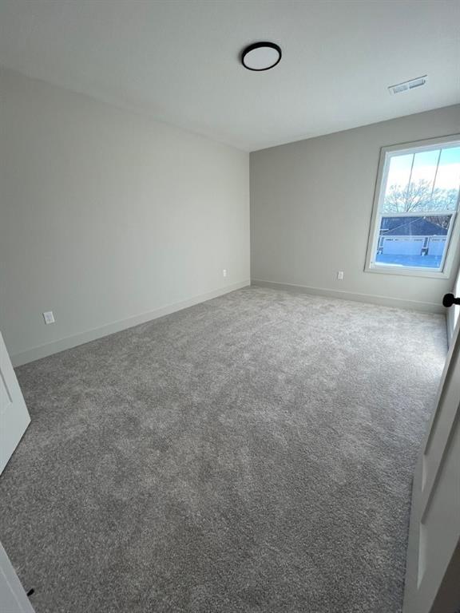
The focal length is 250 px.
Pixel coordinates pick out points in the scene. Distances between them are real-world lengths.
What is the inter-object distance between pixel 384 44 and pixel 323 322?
2523mm

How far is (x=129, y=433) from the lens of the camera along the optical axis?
159 cm

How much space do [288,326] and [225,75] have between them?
8.33 ft

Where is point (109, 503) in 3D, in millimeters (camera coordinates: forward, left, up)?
(1188, 574, -935)

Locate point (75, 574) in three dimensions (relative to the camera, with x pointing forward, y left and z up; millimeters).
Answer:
(942, 582, -1009)

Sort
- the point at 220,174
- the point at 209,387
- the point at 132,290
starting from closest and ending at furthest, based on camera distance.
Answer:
the point at 209,387, the point at 132,290, the point at 220,174

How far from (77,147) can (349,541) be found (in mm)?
3505

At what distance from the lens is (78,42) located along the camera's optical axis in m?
1.73

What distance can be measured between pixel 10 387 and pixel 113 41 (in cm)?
240

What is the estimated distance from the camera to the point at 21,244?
7.36 feet

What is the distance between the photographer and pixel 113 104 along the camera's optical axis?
2.61 meters

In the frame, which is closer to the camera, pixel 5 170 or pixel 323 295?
pixel 5 170

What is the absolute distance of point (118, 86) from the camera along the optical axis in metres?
2.28

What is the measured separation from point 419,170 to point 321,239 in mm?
1438

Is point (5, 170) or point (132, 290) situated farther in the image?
point (132, 290)

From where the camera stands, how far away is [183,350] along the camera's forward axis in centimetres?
256

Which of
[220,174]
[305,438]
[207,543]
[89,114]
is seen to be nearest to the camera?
[207,543]

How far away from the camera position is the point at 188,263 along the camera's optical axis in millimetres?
3797

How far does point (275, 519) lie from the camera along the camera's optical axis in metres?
1.10

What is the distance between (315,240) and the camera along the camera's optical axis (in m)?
4.14

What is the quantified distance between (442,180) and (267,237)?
2467 millimetres

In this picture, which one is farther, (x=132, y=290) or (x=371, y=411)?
(x=132, y=290)

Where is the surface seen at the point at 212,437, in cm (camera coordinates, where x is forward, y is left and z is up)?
(154, 11, -81)
